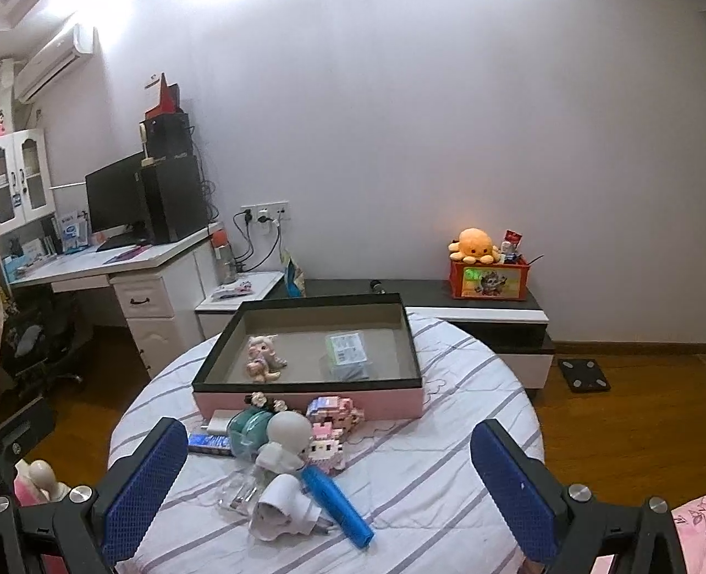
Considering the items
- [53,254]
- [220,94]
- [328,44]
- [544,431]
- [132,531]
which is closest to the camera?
[132,531]

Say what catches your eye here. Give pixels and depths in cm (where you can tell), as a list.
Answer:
- blue tube [335, 505]: 25.6 cm
- teal round case [252, 431]: 32.0 cm
- clear packet [347, 355]
- small doll [264, 355]: 45.9 cm
- striped cloth [421, 548]: 22.1 cm
- red box [487, 272]: 128.8 cm

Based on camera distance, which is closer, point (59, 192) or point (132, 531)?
point (132, 531)

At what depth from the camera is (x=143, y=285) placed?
3.843ft

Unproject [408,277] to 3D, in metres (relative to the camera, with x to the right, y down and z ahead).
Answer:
(0.258, -0.046, 1.577)

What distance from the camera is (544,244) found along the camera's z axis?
141.1 cm

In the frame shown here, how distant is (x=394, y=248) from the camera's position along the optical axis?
153.7 cm

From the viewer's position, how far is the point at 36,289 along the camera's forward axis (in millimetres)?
1420

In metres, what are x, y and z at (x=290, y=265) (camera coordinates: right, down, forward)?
(-0.251, -0.089, 1.362)

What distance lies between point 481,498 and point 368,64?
59.41 inches

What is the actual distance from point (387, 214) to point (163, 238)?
0.993 meters

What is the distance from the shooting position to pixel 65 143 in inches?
59.57

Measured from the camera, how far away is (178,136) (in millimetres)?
1277

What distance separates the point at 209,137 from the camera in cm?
143.3

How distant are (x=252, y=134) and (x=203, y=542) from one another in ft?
5.090

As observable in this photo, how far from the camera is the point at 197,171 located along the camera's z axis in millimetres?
1423

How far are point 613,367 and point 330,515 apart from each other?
6.102ft

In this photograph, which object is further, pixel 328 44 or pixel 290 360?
pixel 328 44
